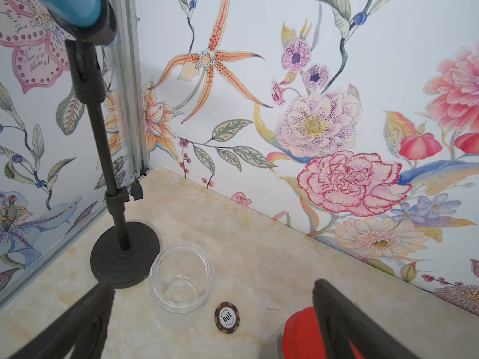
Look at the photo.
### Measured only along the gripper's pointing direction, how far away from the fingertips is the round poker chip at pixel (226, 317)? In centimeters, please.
12.8 centimeters

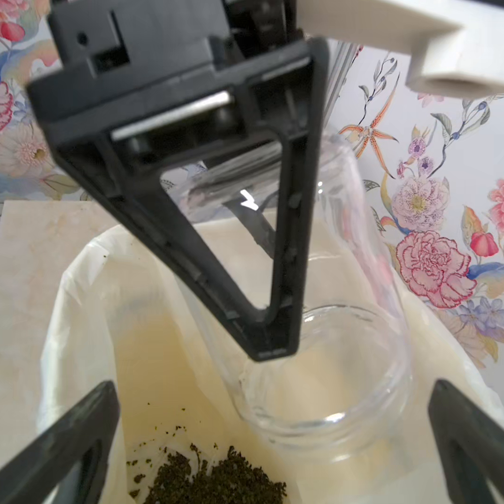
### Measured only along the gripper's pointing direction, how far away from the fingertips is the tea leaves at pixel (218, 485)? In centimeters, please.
13.4 centimeters

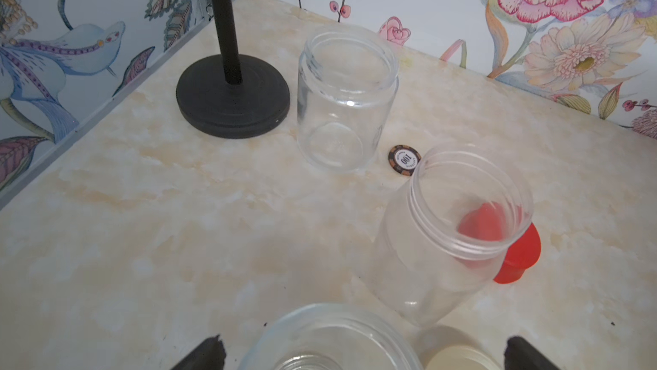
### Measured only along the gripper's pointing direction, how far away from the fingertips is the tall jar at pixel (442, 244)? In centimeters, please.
4.9 centimeters

